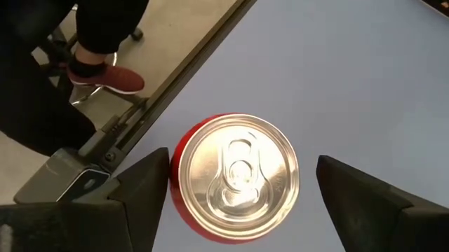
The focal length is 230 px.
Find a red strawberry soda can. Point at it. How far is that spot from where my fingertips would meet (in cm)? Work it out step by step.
Where the fingertips would meet: at (250, 166), depth ≈ 10.9 cm
Red strawberry soda can: at (238, 178), depth ≈ 9.8 cm
Ahead = object depth - fingertip depth = 9.8 - 10.9 = -1.1 cm
Right of the fingertips ≈ -0.6 cm
Down from the fingertips ≈ 0.3 cm
Distance = √(ahead² + right² + down²) = √((-1.1)² + (-0.6)² + 0.3²) = 1.3 cm
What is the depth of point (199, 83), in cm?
26.6
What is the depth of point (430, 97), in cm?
31.2
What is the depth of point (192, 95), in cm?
26.0
